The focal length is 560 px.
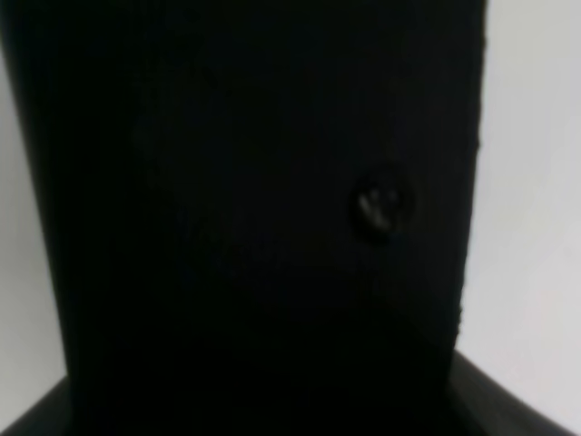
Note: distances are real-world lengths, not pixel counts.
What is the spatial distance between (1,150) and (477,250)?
24.4 centimetres

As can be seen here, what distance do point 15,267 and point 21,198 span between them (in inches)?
1.51

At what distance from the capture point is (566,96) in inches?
10.82

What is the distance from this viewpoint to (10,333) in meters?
0.302

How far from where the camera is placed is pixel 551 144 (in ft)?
0.924

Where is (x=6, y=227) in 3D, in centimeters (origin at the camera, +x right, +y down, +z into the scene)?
(-14.5, -0.1, 28.2)

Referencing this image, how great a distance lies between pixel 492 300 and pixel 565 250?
0.046m

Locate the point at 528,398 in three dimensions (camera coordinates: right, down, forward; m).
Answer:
(0.136, 0.099, 0.330)

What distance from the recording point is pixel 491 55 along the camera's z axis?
266mm

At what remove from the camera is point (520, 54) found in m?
0.267

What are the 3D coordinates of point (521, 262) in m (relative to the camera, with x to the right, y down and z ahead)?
(0.121, 0.018, 0.302)

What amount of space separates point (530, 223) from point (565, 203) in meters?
0.020

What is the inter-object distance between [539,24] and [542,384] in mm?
199

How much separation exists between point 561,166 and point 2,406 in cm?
32.9

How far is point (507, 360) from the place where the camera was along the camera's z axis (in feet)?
1.053

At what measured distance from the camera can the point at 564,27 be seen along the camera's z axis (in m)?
0.265

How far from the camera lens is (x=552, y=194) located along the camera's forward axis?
0.951 ft

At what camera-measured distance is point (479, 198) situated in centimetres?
28.9
